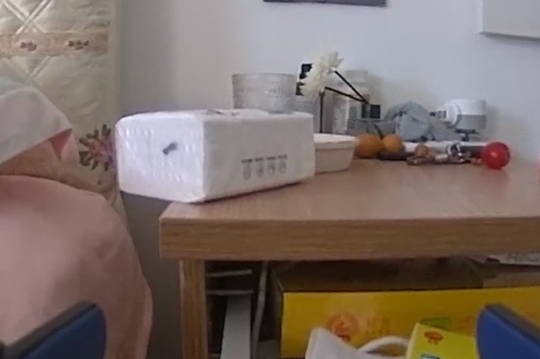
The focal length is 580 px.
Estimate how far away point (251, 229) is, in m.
0.325
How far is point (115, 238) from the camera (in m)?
0.531
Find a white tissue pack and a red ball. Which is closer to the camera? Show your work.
White tissue pack: at (214, 155), depth ≈ 36.2 cm
Red ball: at (494, 155), depth ≈ 57.4 cm
Depths: 36.2 < 57.4
Closer to the camera: white tissue pack
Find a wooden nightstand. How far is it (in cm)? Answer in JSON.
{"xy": [426, 213], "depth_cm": 34.9}
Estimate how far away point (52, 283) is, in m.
0.356
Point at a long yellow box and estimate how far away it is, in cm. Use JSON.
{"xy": [441, 310], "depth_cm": 37.6}
